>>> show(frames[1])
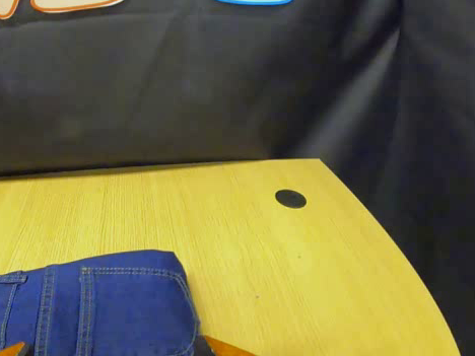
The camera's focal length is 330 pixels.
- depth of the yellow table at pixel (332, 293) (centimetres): 38.5
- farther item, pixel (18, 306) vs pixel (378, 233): pixel (378, 233)
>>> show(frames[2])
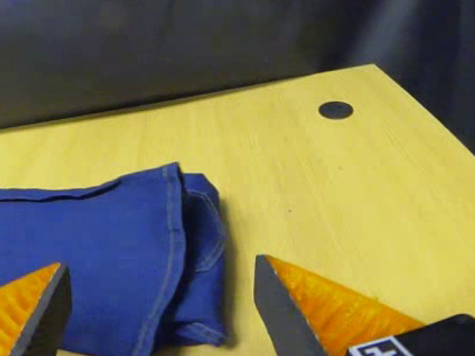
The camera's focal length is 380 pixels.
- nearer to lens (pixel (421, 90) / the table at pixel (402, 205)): table at pixel (402, 205)
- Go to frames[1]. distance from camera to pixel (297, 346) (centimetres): 30.9
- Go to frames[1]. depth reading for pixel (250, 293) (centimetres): 37.1
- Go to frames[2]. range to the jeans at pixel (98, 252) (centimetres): 34.7
